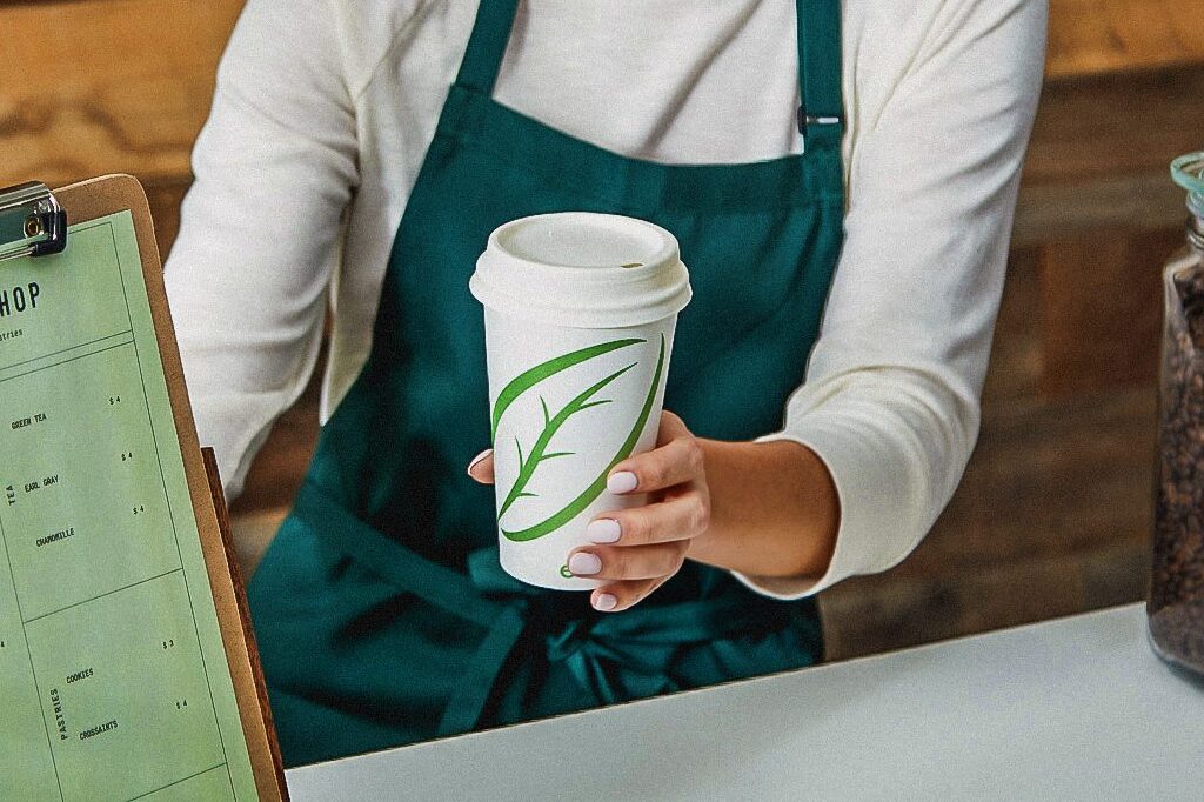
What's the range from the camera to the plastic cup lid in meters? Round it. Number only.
0.79
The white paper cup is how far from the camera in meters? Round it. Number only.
0.81
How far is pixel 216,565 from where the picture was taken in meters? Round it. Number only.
0.80
